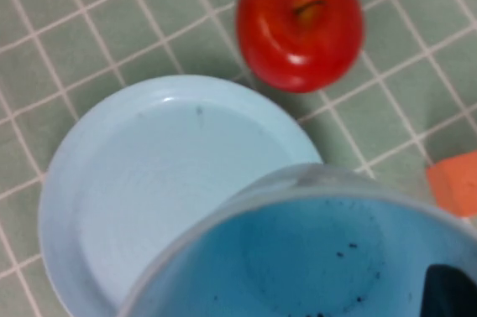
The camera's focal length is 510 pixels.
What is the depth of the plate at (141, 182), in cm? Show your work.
Real size ≈ 17.9 cm
Edge pixels: (46, 271), (256, 93)
Size in the image = sqrt((256 - 46)^2 + (271 - 93)^2) = 275 px
Depth = focal length * real size / size in the image = 510 * 17.9 / 275 = 33.2 cm
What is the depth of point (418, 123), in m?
0.37
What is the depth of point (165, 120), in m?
0.35
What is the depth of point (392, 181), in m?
0.36
